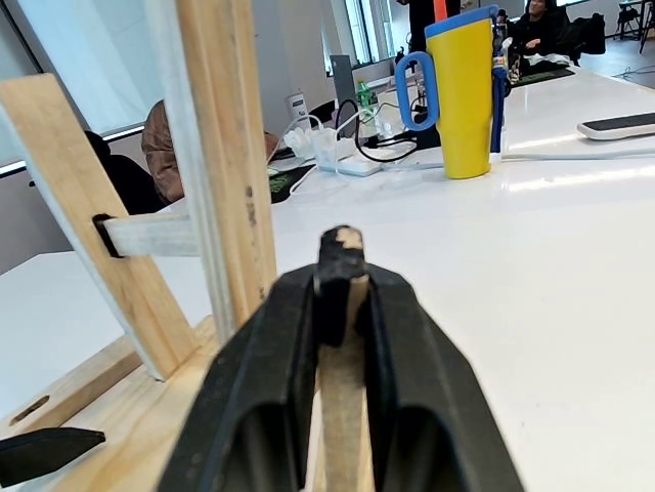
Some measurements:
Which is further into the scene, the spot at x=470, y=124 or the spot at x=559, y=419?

spot at x=470, y=124

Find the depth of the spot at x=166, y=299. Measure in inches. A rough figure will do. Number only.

10

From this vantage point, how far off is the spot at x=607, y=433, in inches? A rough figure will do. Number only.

6

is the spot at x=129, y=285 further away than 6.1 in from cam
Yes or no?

Yes

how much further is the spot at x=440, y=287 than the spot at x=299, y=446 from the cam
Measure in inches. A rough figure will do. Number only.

8

